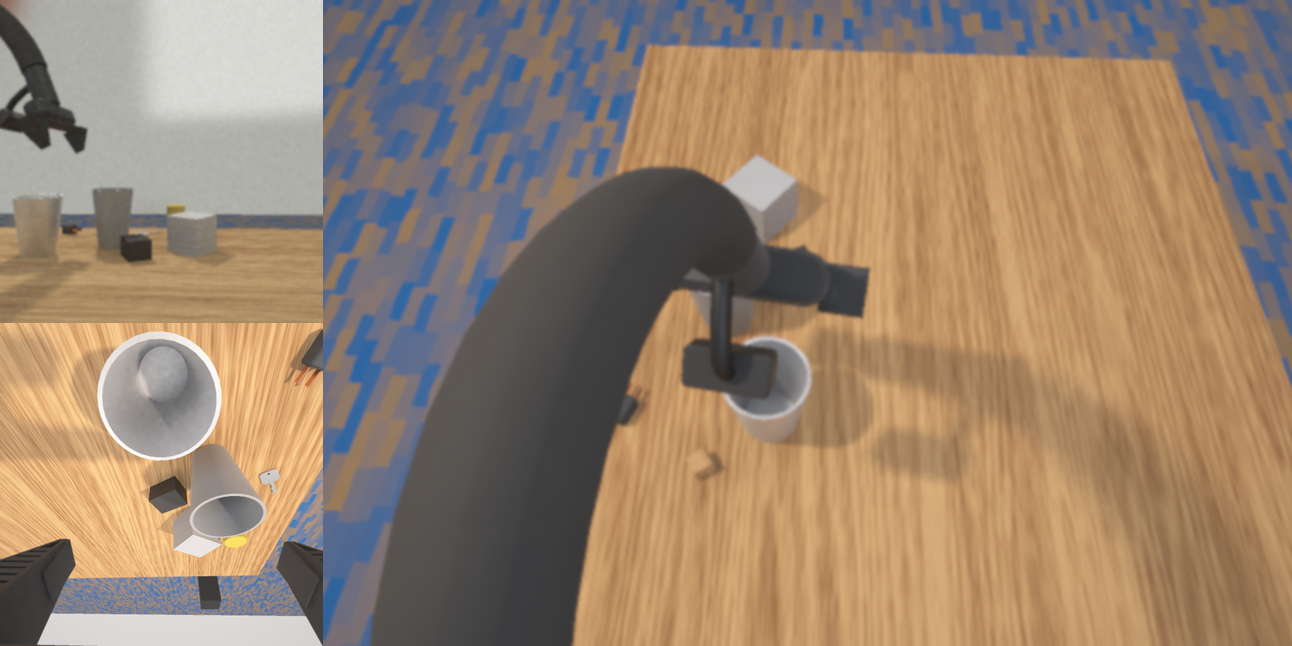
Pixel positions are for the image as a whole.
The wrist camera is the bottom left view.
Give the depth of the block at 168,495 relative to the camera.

Estimated at 27.4 centimeters.

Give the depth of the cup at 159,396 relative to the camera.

Estimated at 20.2 centimeters.

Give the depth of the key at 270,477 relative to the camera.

Estimated at 28.0 centimeters.

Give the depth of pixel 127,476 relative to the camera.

Estimated at 29.4 centimeters.

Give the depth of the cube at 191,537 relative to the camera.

Estimated at 30.1 centimeters.

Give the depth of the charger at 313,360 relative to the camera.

Estimated at 16.3 centimeters.

